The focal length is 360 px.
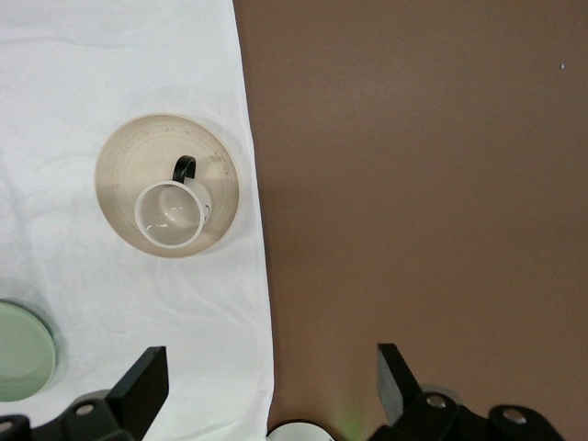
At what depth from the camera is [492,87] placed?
1.755 ft

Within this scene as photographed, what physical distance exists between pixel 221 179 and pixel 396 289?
13.72 inches

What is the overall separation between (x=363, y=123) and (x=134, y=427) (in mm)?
509

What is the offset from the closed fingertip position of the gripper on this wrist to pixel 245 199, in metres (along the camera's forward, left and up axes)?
(0.410, 0.070, 0.095)

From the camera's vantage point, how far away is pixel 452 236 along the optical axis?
59.1 cm

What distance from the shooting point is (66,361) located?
648 mm

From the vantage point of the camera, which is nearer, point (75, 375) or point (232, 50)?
point (232, 50)

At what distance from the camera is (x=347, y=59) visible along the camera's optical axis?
52.7cm

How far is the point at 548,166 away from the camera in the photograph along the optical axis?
56.3 centimetres

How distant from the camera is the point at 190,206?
572 mm

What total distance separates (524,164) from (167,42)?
1.906 feet

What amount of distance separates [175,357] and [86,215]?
29.4cm

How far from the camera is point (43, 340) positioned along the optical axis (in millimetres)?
627

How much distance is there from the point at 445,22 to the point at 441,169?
0.21 meters

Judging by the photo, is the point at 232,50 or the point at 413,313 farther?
the point at 413,313

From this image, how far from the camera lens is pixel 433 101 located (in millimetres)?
541

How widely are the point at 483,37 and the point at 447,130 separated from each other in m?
0.14

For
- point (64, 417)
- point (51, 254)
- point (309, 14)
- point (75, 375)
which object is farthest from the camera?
point (75, 375)

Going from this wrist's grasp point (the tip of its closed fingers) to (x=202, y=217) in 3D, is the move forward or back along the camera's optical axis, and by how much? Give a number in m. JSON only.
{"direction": "forward", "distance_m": 0.325}

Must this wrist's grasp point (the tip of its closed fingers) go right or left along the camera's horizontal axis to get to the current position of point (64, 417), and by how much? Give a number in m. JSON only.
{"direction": "left", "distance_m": 0.055}

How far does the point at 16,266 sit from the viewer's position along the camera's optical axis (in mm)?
605

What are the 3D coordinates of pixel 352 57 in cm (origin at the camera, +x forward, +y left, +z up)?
(52.6, -8.4, 24.5)

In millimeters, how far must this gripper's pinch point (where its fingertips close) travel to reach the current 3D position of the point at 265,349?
507

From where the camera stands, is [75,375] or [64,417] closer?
[64,417]

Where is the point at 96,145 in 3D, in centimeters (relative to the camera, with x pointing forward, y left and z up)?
(55.5, 31.5, 12.0)

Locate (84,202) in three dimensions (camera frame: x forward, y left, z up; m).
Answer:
(0.578, 0.347, 0.032)

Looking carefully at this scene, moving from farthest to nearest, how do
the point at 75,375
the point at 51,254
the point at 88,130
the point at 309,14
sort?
the point at 75,375
the point at 51,254
the point at 88,130
the point at 309,14
